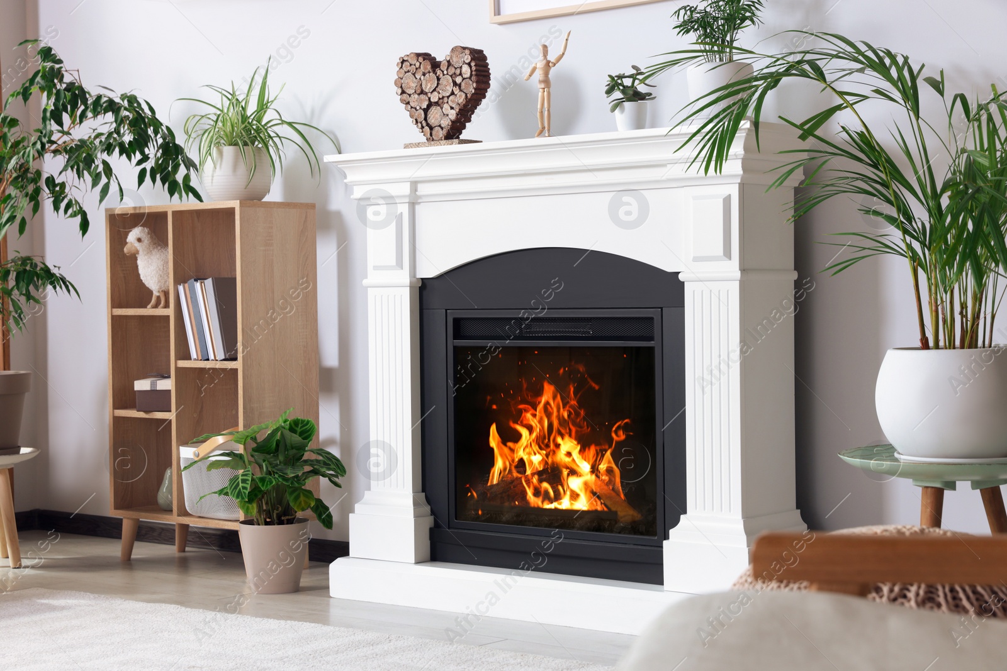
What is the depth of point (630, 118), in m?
3.21
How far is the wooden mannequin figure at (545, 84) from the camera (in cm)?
339.8
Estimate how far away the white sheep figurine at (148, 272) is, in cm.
415.6
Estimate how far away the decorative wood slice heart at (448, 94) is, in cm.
350.2
